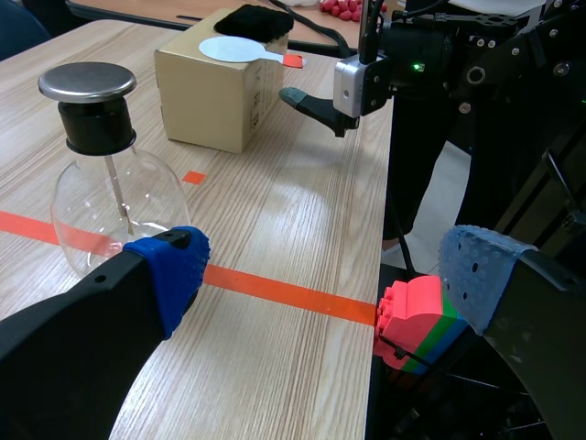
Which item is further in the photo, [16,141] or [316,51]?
[316,51]

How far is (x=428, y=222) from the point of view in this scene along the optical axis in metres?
1.535

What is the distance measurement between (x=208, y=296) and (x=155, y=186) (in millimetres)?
94

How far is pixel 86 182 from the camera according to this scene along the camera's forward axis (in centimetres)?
22.9

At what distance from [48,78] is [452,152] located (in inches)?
80.59

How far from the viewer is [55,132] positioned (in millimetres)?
421

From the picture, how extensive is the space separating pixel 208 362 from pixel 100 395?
182 mm

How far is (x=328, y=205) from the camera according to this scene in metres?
0.376

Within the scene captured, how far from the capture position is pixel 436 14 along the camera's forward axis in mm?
316

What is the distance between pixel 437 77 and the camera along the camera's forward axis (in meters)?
0.324

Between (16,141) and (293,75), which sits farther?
(293,75)

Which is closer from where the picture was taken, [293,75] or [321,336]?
[321,336]

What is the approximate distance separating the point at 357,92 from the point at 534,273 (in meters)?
0.235

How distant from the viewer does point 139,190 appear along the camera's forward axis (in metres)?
0.246

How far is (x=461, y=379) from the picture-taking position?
25.9cm

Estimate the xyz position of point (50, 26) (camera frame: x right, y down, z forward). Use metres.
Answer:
(-0.526, -0.433, 0.765)

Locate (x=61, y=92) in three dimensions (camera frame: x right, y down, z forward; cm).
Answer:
(-12.2, -7.1, 18.5)

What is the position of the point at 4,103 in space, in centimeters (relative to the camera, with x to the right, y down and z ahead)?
(-37.4, -16.0, 45.6)

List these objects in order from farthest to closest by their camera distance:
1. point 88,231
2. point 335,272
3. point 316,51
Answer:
point 316,51, point 335,272, point 88,231

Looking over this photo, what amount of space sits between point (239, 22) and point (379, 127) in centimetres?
22.4

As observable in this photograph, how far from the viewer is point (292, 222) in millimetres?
355

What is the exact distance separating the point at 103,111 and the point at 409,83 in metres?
0.261

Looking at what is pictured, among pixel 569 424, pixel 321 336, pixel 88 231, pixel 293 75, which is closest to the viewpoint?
pixel 569 424
